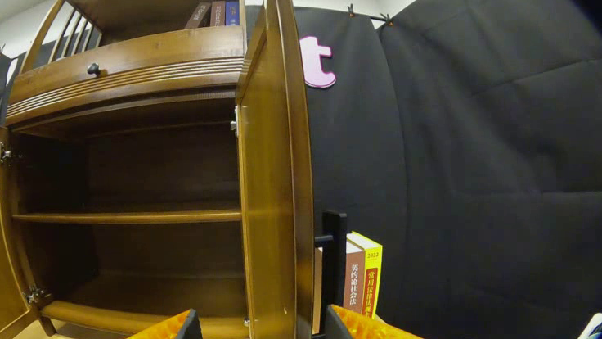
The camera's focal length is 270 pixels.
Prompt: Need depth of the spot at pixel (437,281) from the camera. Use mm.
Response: 857

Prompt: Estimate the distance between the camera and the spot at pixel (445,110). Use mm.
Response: 891

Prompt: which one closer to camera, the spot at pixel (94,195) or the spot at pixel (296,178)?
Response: spot at pixel (296,178)

